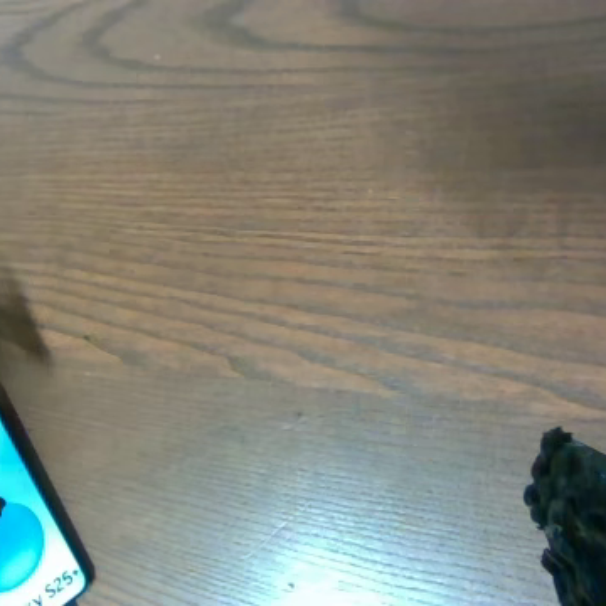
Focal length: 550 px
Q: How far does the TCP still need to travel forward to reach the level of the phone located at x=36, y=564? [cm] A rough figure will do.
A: 18
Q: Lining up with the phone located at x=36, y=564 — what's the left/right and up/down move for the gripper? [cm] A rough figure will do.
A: left 14; down 24
